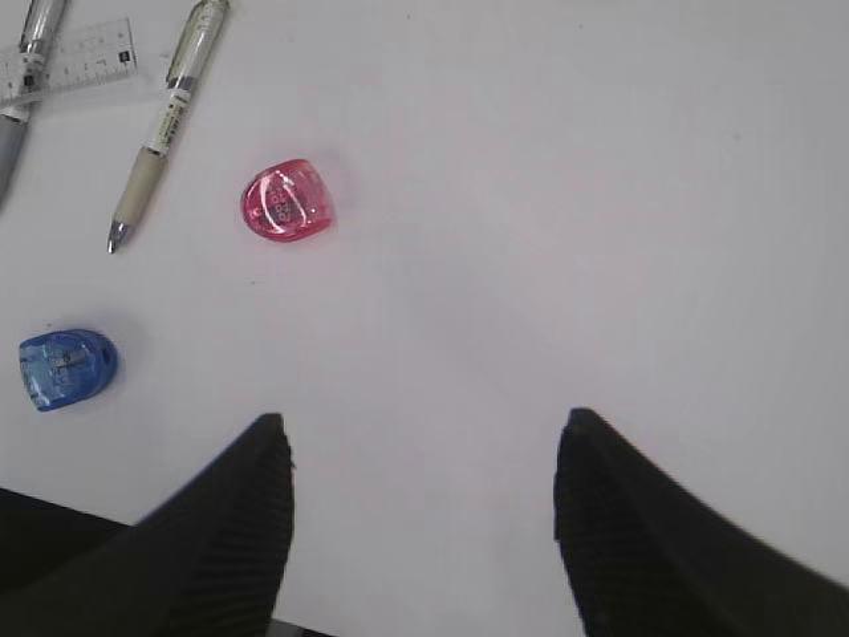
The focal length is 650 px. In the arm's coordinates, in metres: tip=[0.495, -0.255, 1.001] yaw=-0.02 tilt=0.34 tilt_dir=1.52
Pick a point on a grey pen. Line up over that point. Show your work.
Grey pen: at (13, 145)
Going straight down, the gripper lands at: (406, 307)
Gap right in the image ≈ -0.194 m
Gap up in the image ≈ 0.080 m
Image right, in the arm's axes = (cos(yaw), sin(yaw)) = (cos(-0.02), sin(-0.02)) = (1.000, -0.020)
Image up, in the arm's axes = (-sin(yaw), cos(yaw)) = (0.020, 1.000)
Move = gap right × image right + gap up × image up = -0.194 × (1.000, -0.020) + 0.080 × (0.020, 1.000) = (-0.192, 0.084) m
Goal = tip + move = (0.495, -0.255) + (-0.192, 0.084) = (0.303, -0.171) m
Distance to move = √((-0.192)² + 0.084²) = 0.210 m
Already lined up (within 0.02 m)? 0.210 ≥ 0.02, so no
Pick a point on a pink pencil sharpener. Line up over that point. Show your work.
Pink pencil sharpener: at (287, 206)
Going straight down, the gripper lands at: (406, 307)
Gap right in the image ≈ -0.059 m
Gap up in the image ≈ 0.050 m
Image right, in the arm's axes = (cos(yaw), sin(yaw)) = (cos(-0.02), sin(-0.02)) = (1.000, -0.020)
Image up, in the arm's axes = (-sin(yaw), cos(yaw)) = (0.020, 1.000)
Move = gap right × image right + gap up × image up = -0.059 × (1.000, -0.020) + 0.050 × (0.020, 1.000) = (-0.058, 0.051) m
Goal = tip + move = (0.495, -0.255) + (-0.058, 0.051) = (0.437, -0.204) m
Distance to move = √((-0.058)² + 0.051²) = 0.077 m
Already lined up (within 0.02 m)? 0.077 ≥ 0.02, so no
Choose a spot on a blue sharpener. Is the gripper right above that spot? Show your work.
Blue sharpener: at (69, 365)
Going straight down, the gripper lands at: (406, 307)
Gap right in the image ≈ -0.162 m
Gap up in the image ≈ -0.026 m
Image right, in the arm's axes = (cos(yaw), sin(yaw)) = (cos(-0.02), sin(-0.02)) = (1.000, -0.020)
Image up, in the arm's axes = (-sin(yaw), cos(yaw)) = (0.020, 1.000)
Move = gap right × image right + gap up × image up = -0.162 × (1.000, -0.020) + (-0.026) × (0.020, 1.000) = (-0.163, -0.023) m
Goal = tip + move = (0.495, -0.255) + (-0.163, -0.023) = (0.332, -0.278) m
Distance to move = √((-0.163)² + (-0.023)²) = 0.165 m
Lined up (within 0.02 m)? 0.165 ≥ 0.02, so no
